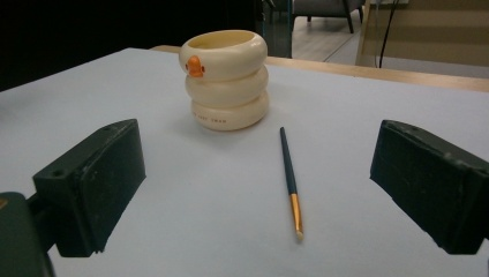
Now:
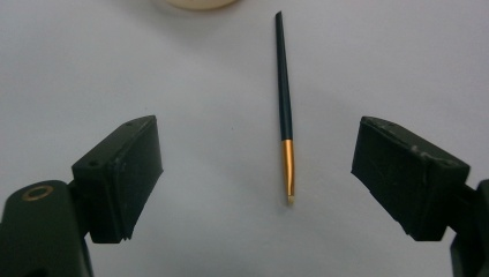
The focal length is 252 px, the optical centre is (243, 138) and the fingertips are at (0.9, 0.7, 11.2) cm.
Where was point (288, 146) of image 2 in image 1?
[294, 199]
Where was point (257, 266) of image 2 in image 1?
out of view
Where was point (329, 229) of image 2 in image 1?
[340, 261]
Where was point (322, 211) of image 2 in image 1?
[331, 247]
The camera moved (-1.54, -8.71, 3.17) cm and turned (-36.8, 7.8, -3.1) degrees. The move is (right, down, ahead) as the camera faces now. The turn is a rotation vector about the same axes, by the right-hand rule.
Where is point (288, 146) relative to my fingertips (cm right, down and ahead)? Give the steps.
In image 1: (294, 199)
Lens distortion: small
Corrected for the turn = (294, 199) rotated by (36.8, -7.8, 3.1) degrees = (261, 32)
Shift in y = 32 - 146 = -114 px
Pixels from centre = 32 - 138 = -106 px
Depth = (focal length · move down - pixels from centre · move ahead) / shift = (252 · (-8.71) - (-106) · 3.17) / (-114) = (-2194.92 - (-336.02)) / (-114) = -1858.9 / (-114) = 16.3 cm
Right of the camera = (x - centre x) · depth / focal length = (288 - 243) · 16.3 / 252 = 2.9 cm
Down from the camera = (y - centre y) · depth / focal length = (146 - 138) · 16.3 / 252 = 0.5 cm
Offset = (right, down, depth) - fingertips = (2.9, 0.5, 16.3) - (0.9, 0.7, 11.2) = (2.0, -0.2, 5.1) cm
Is that point where the fingertips would close? no
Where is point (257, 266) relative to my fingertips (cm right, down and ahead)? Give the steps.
In image 1: out of view, so can't triangulate
Depth ≈ 14.4 cm
Right of the camera = (x - centre x) · depth / focal length = (257 - 243) · 14.4 / 252 = 0.8 cm
Down from the camera = (y - centre y) · depth / focal length = (266 - 138) · 14.4 / 252 = 7.3 cm
Offset = (right, down, depth) - fingertips = (0.8, 7.3, 14.4) - (0.9, 0.7, 11.2) = (-0.1, 6.6, 3.2) cm
Is that point where the fingertips would close? no
